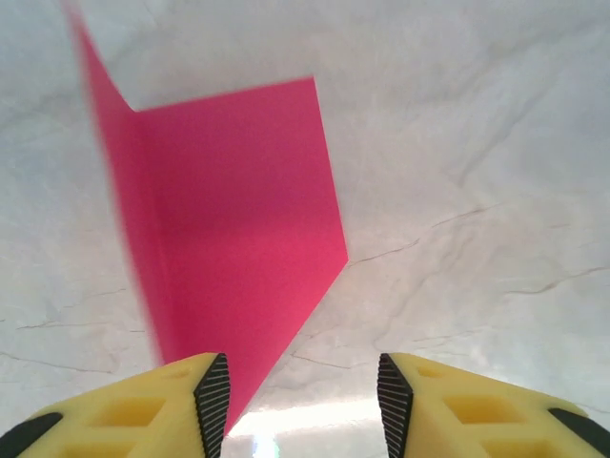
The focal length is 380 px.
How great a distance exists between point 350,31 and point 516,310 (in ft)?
0.55

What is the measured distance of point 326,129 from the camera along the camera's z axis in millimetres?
193

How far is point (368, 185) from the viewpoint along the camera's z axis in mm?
193

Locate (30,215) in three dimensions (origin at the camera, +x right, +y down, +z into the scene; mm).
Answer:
(-143, -8, 197)

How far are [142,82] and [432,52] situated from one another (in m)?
0.15

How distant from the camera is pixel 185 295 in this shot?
0.20 m

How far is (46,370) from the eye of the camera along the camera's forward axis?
0.20 m

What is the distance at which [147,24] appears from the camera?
0.19m

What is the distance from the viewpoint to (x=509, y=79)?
191 millimetres

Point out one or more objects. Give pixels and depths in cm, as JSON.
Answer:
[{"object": "paper", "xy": [238, 219], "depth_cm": 19.5}]

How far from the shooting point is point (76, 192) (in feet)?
0.64

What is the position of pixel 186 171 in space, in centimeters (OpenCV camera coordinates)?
(-5.9, -3.1, 19.5)

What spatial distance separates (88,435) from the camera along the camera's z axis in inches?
2.24

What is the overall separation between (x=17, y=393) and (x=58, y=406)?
0.18 metres

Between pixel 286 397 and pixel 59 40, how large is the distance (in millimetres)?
222
